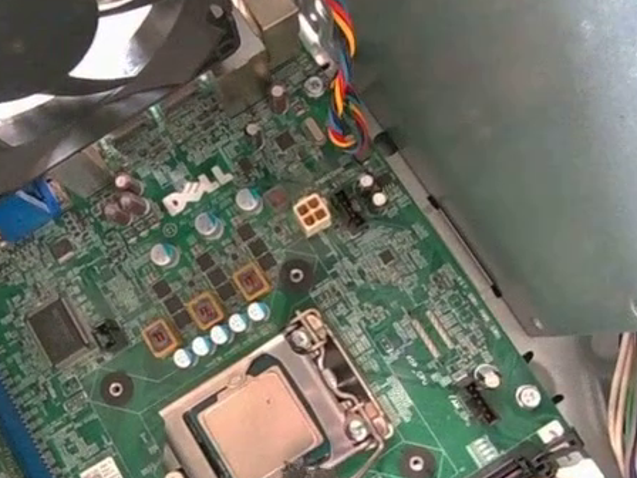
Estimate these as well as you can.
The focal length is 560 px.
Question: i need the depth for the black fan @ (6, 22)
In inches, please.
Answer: Relative to the camera, the black fan @ (6, 22) sits at a depth of 4.1 inches.

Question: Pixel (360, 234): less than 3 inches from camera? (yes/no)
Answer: No.

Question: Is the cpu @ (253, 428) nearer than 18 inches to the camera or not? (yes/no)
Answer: Yes.

